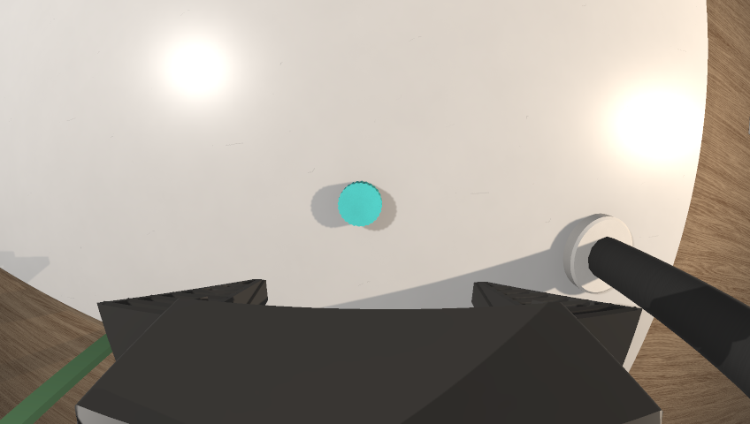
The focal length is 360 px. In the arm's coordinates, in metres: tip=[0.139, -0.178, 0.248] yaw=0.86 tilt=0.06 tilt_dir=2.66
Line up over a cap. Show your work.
Cap: pixel (360, 203)
Where the gripper would land: (373, 195)
Offset right in the image ≈ -0.012 m
Offset up in the image ≈ -0.008 m
Image right, in the arm's axes = (cos(yaw), sin(yaw)) = (cos(0.86), sin(0.86)) = (0.652, 0.758)
Image up, in the arm's axes = (-sin(yaw), cos(yaw)) = (-0.758, 0.652)
Move = offset right * image right + offset up * image up = -0.012 * (0.652, 0.758) + (-0.008) * (-0.758, 0.652) = (-0.002, -0.014) m
New position = tip + move = (0.139, -0.178) + (-0.002, -0.014) = (0.137, -0.192) m
Distance to move = sqrt((-0.002)^2 + (-0.014)^2) = 0.014 m
Lined up to begin with (within 0.02 m)? 0.014 < 0.02, so yes
